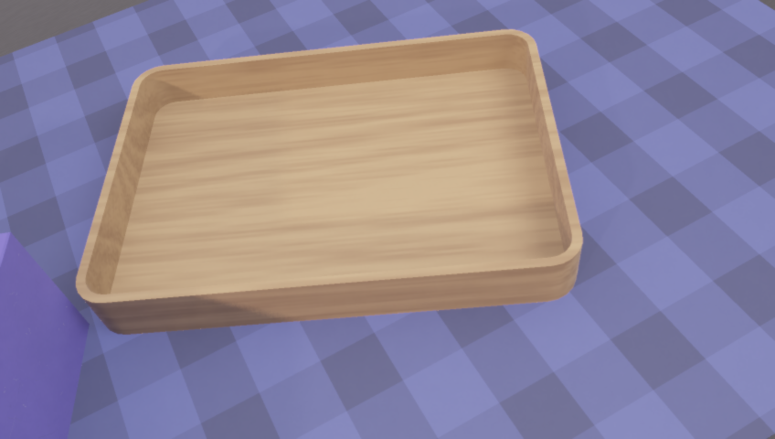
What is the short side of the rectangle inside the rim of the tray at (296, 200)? 4 inches
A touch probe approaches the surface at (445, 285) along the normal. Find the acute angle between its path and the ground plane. 0 degrees
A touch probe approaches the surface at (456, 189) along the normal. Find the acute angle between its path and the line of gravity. 0 degrees
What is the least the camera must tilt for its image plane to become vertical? 51 degrees
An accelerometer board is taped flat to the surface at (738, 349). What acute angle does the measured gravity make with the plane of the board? 90 degrees
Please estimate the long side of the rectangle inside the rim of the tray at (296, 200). 6 inches
